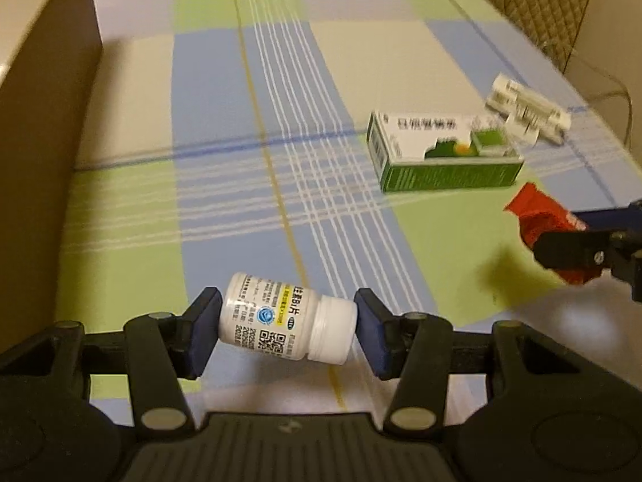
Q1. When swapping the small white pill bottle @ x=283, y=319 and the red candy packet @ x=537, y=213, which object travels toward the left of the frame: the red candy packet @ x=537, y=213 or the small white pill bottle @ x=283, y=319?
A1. The red candy packet

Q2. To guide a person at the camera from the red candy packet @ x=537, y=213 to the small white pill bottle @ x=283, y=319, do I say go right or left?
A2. Left

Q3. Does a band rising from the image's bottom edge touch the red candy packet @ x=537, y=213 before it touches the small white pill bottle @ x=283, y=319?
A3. No

